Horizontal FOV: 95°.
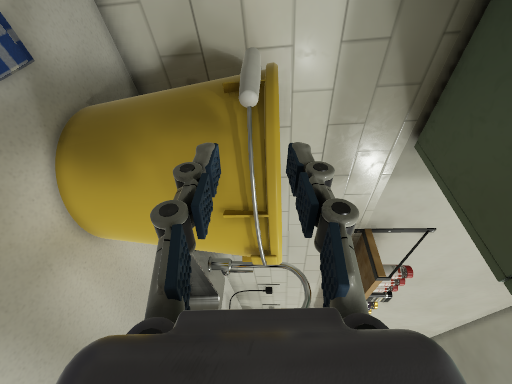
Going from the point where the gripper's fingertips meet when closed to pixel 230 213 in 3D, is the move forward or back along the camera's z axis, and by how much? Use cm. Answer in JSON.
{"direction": "forward", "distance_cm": 9.5}

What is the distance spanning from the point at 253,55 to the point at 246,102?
0.219 feet

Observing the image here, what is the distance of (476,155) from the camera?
34.0 cm

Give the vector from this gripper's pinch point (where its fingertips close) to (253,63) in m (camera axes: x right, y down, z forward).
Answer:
(-0.001, -0.115, 0.091)

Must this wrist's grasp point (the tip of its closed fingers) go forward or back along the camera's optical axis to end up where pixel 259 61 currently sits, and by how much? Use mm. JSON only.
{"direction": "forward", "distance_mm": 103}

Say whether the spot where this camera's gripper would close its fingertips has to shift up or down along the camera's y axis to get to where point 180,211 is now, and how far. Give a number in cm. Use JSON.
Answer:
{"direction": "down", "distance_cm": 1.9}

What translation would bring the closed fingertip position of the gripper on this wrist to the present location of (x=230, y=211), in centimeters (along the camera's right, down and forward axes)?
(-2.5, 3.1, 9.9)

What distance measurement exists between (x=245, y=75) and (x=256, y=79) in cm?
1.1

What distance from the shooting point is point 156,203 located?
257mm

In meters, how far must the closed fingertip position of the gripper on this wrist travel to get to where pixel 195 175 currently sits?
0.037

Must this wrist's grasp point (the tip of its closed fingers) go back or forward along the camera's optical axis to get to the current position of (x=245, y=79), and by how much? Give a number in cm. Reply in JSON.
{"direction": "forward", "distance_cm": 7.7}

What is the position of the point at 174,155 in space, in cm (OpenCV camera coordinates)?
(-8.4, -3.8, 24.2)

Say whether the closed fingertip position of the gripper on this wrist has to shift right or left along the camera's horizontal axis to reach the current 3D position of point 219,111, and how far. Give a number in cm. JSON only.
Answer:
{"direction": "left", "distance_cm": 3.6}

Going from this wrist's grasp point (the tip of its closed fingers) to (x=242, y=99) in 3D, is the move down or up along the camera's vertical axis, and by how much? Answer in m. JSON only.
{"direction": "up", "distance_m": 0.072}

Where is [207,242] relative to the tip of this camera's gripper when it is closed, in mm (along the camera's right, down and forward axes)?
(-57, 72, 142)

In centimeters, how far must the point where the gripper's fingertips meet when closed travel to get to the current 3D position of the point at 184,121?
14.5

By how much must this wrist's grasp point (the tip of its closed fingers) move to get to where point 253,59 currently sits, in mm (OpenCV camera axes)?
(-1, -122, 96)

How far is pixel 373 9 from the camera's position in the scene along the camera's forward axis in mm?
337

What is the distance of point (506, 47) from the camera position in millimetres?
292
